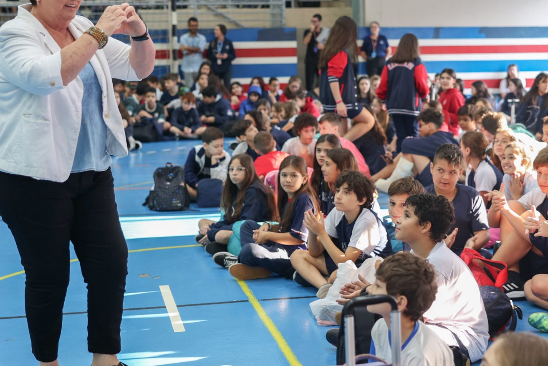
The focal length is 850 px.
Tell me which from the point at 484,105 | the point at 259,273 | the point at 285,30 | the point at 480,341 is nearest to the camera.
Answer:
the point at 480,341

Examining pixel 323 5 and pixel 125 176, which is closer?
pixel 125 176

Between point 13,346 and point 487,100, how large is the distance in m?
7.77

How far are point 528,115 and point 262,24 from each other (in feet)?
22.5

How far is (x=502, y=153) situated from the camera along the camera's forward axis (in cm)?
624

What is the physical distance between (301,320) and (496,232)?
168 centimetres

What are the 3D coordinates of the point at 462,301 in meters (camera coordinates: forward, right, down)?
(3.95, 0.87, 0.54)

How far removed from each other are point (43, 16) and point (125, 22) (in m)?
0.41

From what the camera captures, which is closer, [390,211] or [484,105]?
[390,211]

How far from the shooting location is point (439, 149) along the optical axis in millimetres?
5300

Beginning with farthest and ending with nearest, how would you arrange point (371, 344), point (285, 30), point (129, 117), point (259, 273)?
point (285, 30)
point (129, 117)
point (259, 273)
point (371, 344)

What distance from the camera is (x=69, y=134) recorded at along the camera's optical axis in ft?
11.8

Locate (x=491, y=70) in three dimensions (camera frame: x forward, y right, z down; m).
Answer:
(18.23, 4.72, -2.43)

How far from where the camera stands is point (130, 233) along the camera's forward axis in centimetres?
767

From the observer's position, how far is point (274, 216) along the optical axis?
22.2 feet

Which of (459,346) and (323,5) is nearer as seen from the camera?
(459,346)

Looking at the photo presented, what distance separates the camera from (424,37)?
58.6 ft

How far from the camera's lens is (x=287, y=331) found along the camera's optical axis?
4925 mm

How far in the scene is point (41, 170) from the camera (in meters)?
3.50

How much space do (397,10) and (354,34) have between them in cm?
931

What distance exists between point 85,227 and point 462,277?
171 cm

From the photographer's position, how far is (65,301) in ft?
18.8

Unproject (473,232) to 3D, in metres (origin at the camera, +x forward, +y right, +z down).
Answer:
(5.35, 1.25, 0.31)
